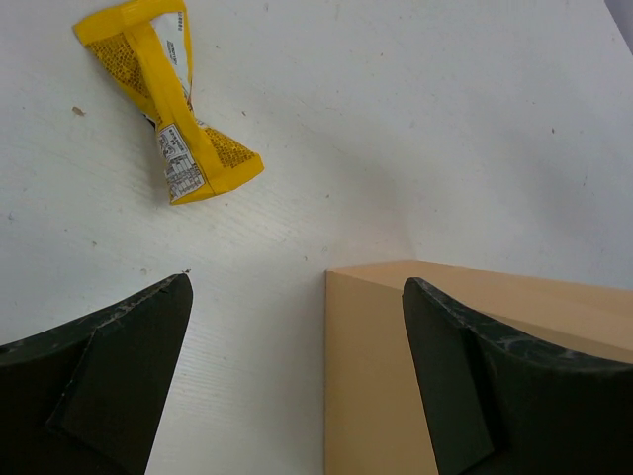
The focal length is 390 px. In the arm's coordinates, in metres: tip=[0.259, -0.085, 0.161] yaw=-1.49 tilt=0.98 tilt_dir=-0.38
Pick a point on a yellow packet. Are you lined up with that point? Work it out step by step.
Yellow packet: pixel (139, 39)
Spot straight below the gripper: (186, 256)
Error right in the image ≈ -0.035 m
Error up in the image ≈ 0.128 m
Image right, in the arm's axes = (cos(yaw), sin(yaw)) = (cos(-1.49), sin(-1.49)) = (0.081, -0.997)
Image up, in the arm's axes = (-sin(yaw), cos(yaw)) = (0.997, 0.081)
Move = error right · image right + error up · image up = -0.035 · (0.081, -0.997) + 0.128 · (0.997, 0.081) = (0.125, 0.045) m
New position = tip + move = (0.259, -0.085) + (0.125, 0.045) = (0.384, -0.040) m
Length of the move = √(0.125² + 0.045²) = 0.133 m
Lined up (within 0.02 m)? 0.133 ≥ 0.02, so no
